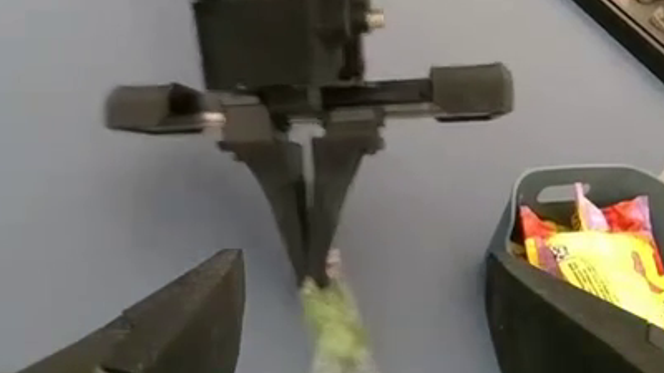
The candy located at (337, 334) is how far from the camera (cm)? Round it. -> 25 centimeters
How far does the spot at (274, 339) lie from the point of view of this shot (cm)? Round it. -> 25 centimeters
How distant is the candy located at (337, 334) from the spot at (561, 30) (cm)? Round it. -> 38 centimeters
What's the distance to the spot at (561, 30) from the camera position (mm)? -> 493 millimeters
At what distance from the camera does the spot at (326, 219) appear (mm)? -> 247 millimeters
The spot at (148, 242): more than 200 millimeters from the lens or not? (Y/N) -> Y
